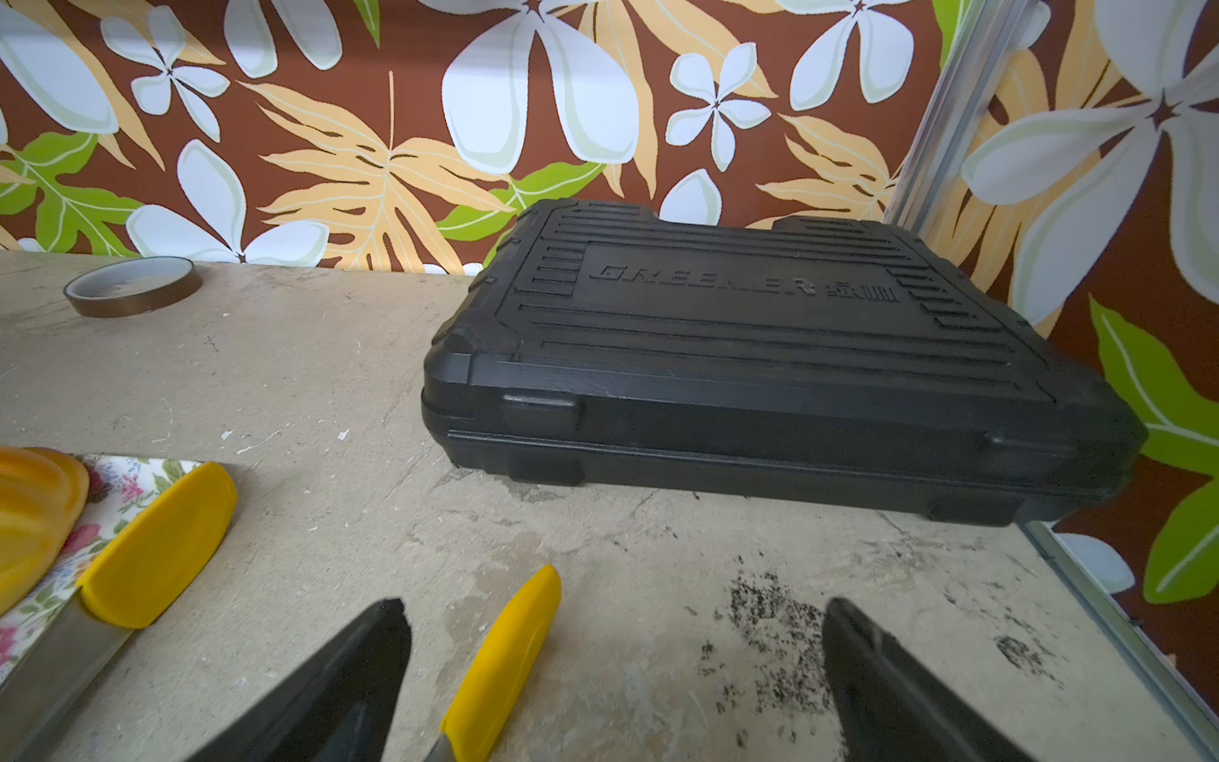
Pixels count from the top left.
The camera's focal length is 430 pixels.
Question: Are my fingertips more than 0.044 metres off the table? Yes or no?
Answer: Yes.

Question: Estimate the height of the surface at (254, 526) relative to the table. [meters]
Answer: Its height is 0.000 metres.

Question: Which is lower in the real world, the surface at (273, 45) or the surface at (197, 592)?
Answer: It's the surface at (197, 592).

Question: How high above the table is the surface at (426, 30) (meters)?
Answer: It's 0.191 metres up.

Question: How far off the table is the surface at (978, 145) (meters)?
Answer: It's 0.138 metres up.

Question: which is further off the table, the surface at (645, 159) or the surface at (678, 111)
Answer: The surface at (678, 111) is higher.

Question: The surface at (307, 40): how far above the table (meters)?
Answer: It's 0.180 metres up.

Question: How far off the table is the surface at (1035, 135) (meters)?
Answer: It's 0.154 metres up.

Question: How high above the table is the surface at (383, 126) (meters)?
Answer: Its height is 0.120 metres.

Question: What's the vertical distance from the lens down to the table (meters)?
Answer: The camera is at 0.201 metres.

